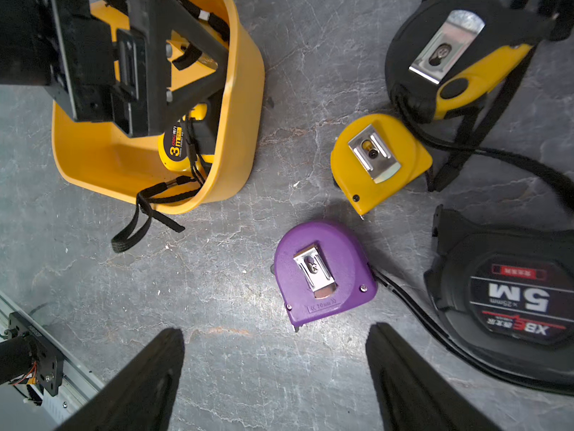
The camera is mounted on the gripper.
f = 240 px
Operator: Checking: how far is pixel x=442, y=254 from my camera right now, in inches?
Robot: The depth is 5.5 in.
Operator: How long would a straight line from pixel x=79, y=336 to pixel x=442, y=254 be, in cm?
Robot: Close to 50.1 cm.
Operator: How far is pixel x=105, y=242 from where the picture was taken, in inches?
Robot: About 13.1 in from the camera.
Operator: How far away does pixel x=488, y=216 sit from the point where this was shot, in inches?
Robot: Around 6.3 in.
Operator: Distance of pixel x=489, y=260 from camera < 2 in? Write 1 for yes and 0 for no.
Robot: 0
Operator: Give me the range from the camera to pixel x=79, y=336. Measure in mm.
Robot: Estimated at 370 mm.
